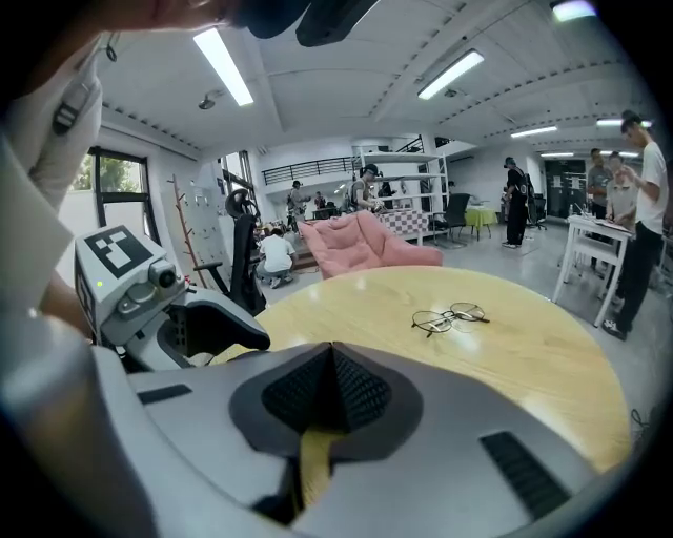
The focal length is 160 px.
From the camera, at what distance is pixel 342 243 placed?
113.4 cm

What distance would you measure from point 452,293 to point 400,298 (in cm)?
10.8

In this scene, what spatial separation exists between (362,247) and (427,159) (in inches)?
131.56

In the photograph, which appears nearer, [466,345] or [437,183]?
[466,345]

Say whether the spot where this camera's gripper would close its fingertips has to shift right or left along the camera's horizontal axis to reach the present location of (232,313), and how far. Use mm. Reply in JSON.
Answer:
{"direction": "left", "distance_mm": 100}

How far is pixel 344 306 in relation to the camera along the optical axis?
0.310 m

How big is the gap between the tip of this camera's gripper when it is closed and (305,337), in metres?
0.158

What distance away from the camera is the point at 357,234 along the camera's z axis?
1.196 m

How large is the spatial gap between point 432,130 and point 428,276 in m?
4.836

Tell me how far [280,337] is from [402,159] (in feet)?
12.538

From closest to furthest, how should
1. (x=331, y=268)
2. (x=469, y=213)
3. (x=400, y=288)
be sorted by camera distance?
(x=400, y=288), (x=331, y=268), (x=469, y=213)

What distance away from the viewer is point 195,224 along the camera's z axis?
1.998 metres

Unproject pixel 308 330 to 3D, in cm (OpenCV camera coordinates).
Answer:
(-4.5, 11.3, 26.1)

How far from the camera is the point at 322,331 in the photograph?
253mm

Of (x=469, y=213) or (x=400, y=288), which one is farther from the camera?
(x=469, y=213)

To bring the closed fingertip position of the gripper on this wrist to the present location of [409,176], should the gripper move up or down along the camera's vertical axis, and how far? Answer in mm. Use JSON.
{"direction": "up", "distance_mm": 1868}

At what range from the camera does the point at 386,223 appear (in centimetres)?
197.4

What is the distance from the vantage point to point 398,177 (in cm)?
277.6

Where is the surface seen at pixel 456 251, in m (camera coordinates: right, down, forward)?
(2.167, -0.243, 2.391)

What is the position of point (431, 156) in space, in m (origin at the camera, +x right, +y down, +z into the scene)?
(2.056, -2.315, 2.643)

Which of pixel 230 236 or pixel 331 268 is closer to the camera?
pixel 331 268

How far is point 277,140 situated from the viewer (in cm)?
293.0

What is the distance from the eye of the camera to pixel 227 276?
9.098 ft

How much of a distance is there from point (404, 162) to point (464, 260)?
2.534 metres

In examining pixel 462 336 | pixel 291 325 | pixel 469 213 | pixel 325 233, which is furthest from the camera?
pixel 469 213

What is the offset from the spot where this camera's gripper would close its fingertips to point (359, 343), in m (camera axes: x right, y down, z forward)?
(0.043, 0.061, 0.110)

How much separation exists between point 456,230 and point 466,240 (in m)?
0.819
